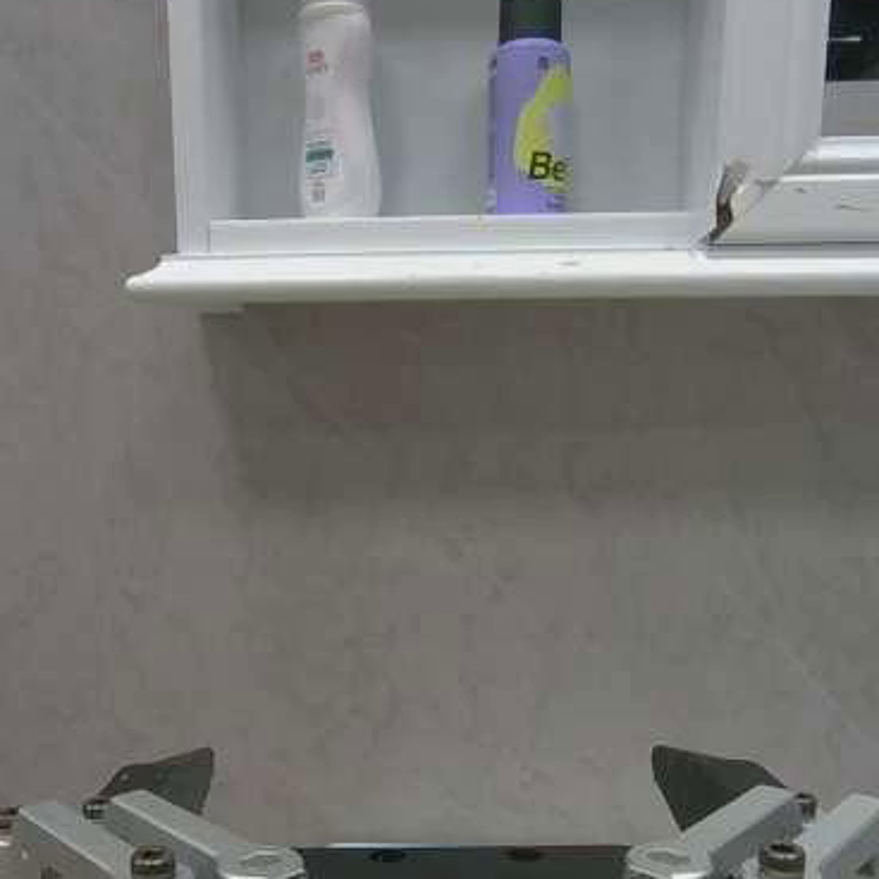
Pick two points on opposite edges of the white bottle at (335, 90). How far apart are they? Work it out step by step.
Physical size ≈ 3.4 cm
Edge pixels: (307, 91), (369, 90)
Size in pixels = sqrt((369 - 307)^2 + (91 - 90)^2) = 62 px
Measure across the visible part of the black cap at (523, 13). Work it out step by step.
Physical size ≈ 3.3 cm
Edge pixels: (500, 13), (562, 13)
Size in pixels = 562 - 500 = 62 px
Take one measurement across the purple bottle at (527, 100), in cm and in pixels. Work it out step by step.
Physical size ≈ 4.2 cm
Edge pixels: (490, 100), (569, 100)
Size in pixels = 569 - 490 = 79 px
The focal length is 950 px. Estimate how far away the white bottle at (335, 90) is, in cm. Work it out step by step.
Distance = focal length * physical size / size in pixels = 950 * 3.4 / 62 = 52.1 cm
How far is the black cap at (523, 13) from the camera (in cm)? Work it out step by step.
Distance = focal length * physical size / size in pixels = 950 * 3.3 / 62 = 50.6 cm
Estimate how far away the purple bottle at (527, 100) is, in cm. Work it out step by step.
Distance = focal length * physical size / size in pixels = 950 * 4.2 / 79 = 50.5 cm
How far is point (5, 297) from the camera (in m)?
0.624
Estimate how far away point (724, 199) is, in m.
0.462
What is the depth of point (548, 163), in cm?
50.9
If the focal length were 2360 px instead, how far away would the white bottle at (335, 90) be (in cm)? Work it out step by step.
Distance = focal length * physical size / size in pixels = 2360 * 3.4 / 62 = 129.4 cm
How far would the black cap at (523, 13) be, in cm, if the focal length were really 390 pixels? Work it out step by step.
Distance = focal length * physical size / size in pixels = 390 * 3.3 / 62 = 20.8 cm
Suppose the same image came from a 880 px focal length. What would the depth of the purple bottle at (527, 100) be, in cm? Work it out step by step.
Distance = focal length * physical size / size in pixels = 880 * 4.2 / 79 = 46.8 cm
